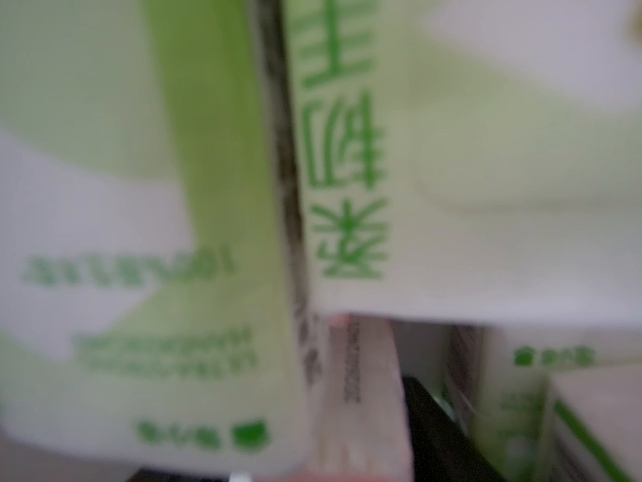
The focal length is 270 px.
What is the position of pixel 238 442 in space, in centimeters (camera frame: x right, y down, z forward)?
(-1.2, 2.7, 3.8)

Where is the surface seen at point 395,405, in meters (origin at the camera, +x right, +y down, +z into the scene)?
(0.016, 0.034, 0.060)

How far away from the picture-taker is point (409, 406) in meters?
0.076

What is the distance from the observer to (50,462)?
0.137 m

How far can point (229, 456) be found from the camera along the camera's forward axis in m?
0.038

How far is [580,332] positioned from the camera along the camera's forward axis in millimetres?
70

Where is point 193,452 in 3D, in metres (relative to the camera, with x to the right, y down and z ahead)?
(-0.018, 0.028, 0.038)

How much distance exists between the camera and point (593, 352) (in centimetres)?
7.1

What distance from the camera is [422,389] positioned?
82mm

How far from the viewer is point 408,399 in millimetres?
78

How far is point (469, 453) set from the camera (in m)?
0.062

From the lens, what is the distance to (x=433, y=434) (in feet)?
0.218
